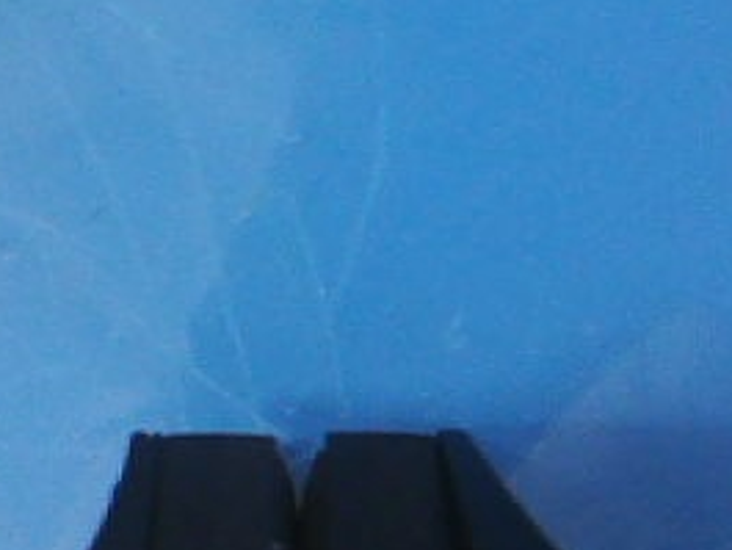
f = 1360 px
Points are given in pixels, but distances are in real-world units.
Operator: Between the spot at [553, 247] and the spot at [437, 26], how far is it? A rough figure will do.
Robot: 0.02 m
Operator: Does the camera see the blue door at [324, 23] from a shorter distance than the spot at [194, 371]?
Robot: Yes
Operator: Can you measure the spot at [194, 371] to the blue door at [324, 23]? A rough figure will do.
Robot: 0.04 m
